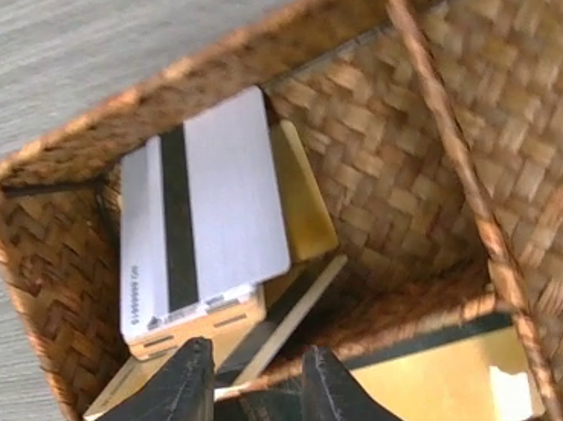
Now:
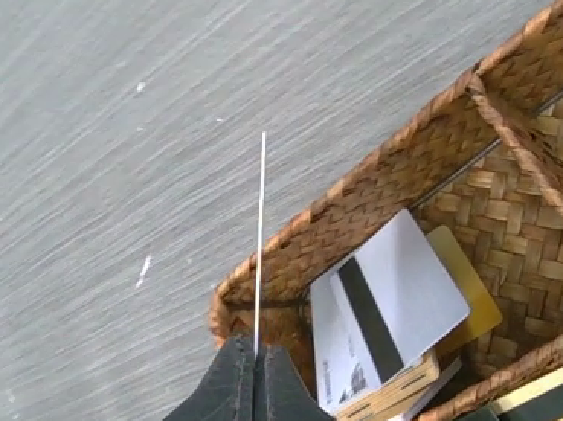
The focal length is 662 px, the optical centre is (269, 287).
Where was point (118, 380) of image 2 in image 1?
out of view
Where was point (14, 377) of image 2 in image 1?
out of view
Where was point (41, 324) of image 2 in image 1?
out of view
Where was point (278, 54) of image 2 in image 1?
out of view
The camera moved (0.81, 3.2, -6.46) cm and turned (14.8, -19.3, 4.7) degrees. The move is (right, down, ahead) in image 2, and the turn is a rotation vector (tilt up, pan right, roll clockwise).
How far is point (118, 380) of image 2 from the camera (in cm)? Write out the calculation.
In image 1: out of view, so can't triangulate
Depth by eye ≈ 46.0 cm
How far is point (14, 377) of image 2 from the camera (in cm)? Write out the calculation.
In image 1: out of view, so can't triangulate
Depth by eye ≈ 53.6 cm
